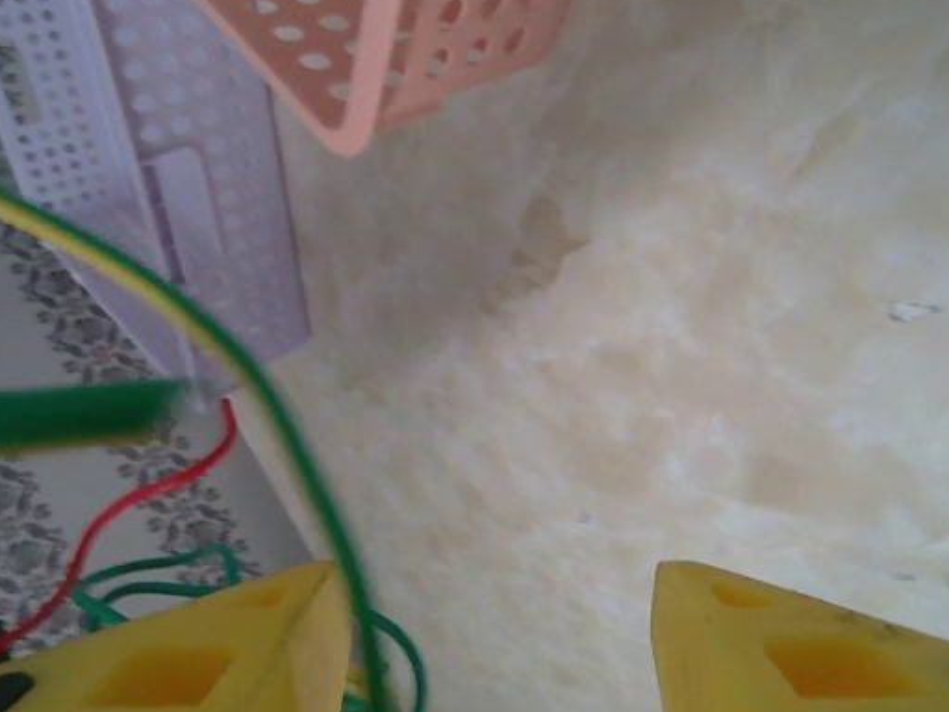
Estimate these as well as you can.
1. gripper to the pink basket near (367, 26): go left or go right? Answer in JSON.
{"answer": "left"}
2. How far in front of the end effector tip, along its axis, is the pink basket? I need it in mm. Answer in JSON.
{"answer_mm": 107}
